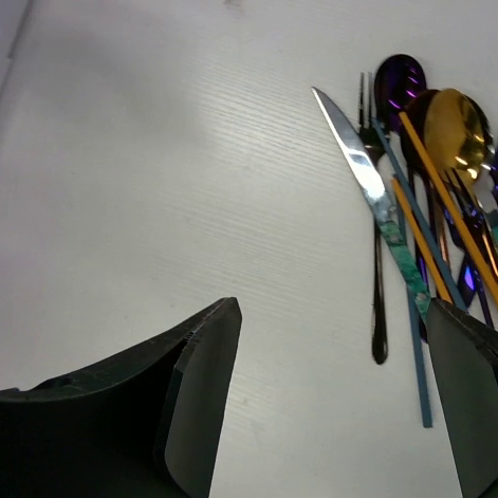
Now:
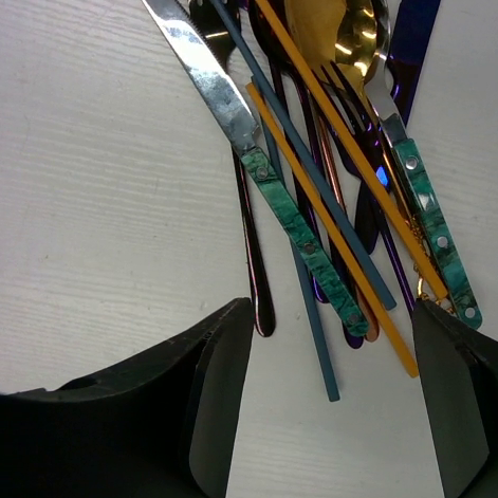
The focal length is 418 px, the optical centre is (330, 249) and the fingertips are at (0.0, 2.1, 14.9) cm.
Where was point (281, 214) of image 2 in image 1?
[404, 269]
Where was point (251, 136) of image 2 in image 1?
[388, 213]
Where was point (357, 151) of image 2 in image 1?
[465, 229]
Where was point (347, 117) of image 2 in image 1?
[459, 206]
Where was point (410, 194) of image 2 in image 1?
out of view
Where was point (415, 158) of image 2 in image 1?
out of view
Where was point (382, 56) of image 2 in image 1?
[487, 167]
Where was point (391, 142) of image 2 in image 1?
[490, 226]
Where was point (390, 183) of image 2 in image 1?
[487, 256]
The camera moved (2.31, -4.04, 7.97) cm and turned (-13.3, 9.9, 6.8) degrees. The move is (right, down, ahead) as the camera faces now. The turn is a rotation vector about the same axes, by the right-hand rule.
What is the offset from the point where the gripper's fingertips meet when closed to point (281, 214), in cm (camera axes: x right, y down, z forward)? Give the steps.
In image 1: (404, 269)
Lens distortion: small
With the camera's turn undone = (404, 269) rotated by (13.3, -9.9, -6.8) degrees = (328, 167)
Parallax in x = 328 − 281 = 47 px
Pixels from centre = 328 − 330 = -2 px
Depth = (focal length × move right − pixels from centre × move ahead) ÷ parallax = (418 × 2.31 − (-2) × 7.97) ÷ 47 = (965.58 − (-15.94)) ÷ 47 = 981.52 ÷ 47 = 20.9 cm
Right of the camera = (x − centre x) × depth ÷ focal length = (281 − 330) × 20.9 ÷ 418 = -2.4 cm
Down from the camera = (y − centre y) × depth ÷ focal length = (214 − 249) × 20.9 ÷ 418 = -1.8 cm
Offset = (right, down, depth) − fingertips = (-2.4, -1.8, 20.9) − (0.0, 2.1, 14.9) = (-2.4, -3.9, 6.0) cm
Is that point where the fingertips would close? no
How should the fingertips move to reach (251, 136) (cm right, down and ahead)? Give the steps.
In image 1: (388, 213)
Lens distortion: small
With the camera's turn undone = (388, 213) rotated by (13.3, -9.9, -6.8) degrees = (305, 109)
Parallax in x = 305 − 251 = 54 px
Pixels from centre = 305 − 330 = -25 px
Depth = (focal length × move right − pixels from centre × move ahead) ÷ parallax = (418 × 2.31 − (-25) × 7.97) ÷ 54 = (965.58 − (-199.25)) ÷ 54 = 1164.83 ÷ 54 = 21.6 cm
Right of the camera = (x − centre x) × depth ÷ focal length = (251 − 330) × 21.6 ÷ 418 = -4.1 cm
Down from the camera = (y − centre y) × depth ÷ focal length = (136 − 249) × 21.6 ÷ 418 = -5.8 cm
Offset = (right, down, depth) − fingertips = (-4.1, -5.8, 21.6) − (0.0, 2.1, 14.9) = (-4.1, -7.9, 6.7) cm
Is that point where the fingertips would close? no
